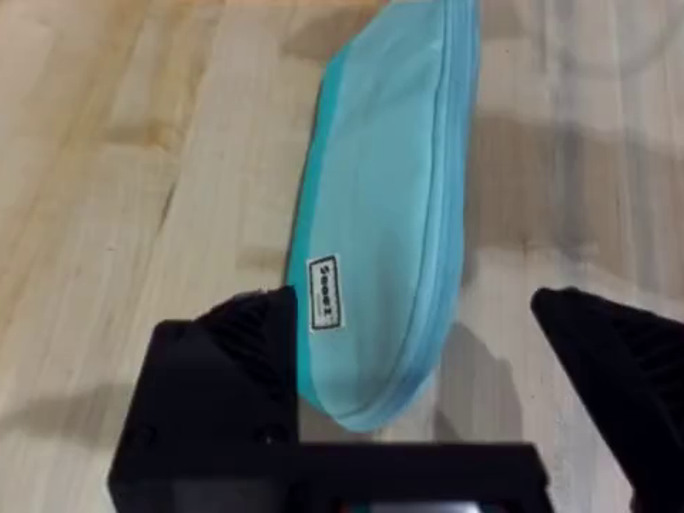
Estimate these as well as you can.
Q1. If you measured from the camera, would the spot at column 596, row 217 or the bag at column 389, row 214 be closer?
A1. The bag at column 389, row 214

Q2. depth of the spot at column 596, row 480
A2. 27.9cm

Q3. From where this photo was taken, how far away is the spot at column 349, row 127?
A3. 25.5cm

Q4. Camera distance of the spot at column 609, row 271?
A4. 32.8cm

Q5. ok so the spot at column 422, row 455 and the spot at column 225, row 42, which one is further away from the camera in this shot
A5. The spot at column 225, row 42

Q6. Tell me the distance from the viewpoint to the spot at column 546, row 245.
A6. 32.5cm

